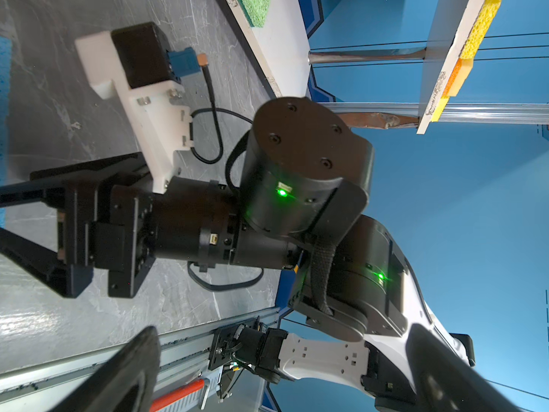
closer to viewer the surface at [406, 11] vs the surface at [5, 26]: the surface at [5, 26]
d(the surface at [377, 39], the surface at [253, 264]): 76.3 centimetres
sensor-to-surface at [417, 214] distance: 82.4 centimetres
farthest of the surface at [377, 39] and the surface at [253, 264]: the surface at [377, 39]
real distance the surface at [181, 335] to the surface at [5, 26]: 39.5 centimetres
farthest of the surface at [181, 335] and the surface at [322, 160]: the surface at [181, 335]
